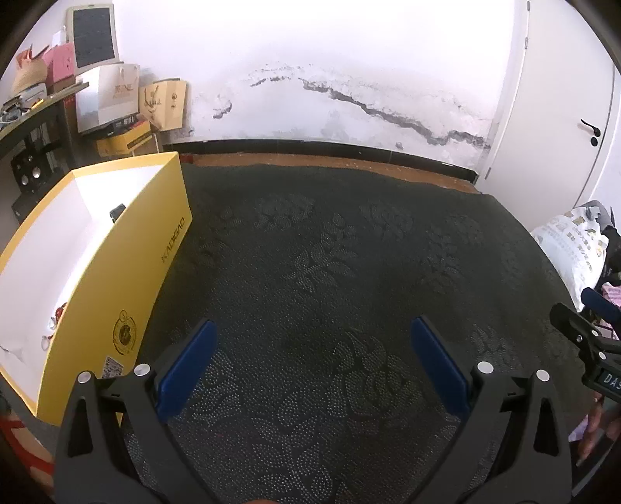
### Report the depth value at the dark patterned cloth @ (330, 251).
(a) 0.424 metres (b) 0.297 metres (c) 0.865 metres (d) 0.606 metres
b

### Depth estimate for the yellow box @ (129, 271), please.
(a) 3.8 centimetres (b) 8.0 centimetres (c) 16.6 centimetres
c

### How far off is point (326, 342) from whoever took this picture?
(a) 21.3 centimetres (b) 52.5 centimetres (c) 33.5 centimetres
a

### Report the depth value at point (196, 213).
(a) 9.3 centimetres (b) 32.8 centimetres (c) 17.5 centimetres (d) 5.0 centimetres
b

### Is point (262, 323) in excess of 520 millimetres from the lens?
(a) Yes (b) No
b

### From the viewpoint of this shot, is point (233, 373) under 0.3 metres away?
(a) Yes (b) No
a

